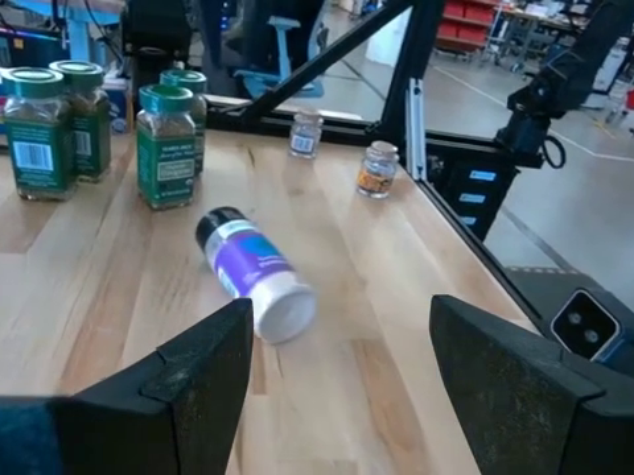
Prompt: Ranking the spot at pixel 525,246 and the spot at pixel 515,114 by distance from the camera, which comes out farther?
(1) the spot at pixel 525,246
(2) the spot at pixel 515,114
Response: (1)

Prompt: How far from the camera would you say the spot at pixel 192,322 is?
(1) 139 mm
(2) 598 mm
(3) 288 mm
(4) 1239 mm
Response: (3)

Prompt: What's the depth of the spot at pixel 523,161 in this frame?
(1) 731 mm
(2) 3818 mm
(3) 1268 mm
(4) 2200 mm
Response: (1)

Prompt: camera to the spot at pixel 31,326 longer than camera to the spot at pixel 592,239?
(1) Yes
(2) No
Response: (2)

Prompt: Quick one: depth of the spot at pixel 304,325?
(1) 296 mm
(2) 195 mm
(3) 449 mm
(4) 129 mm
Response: (1)

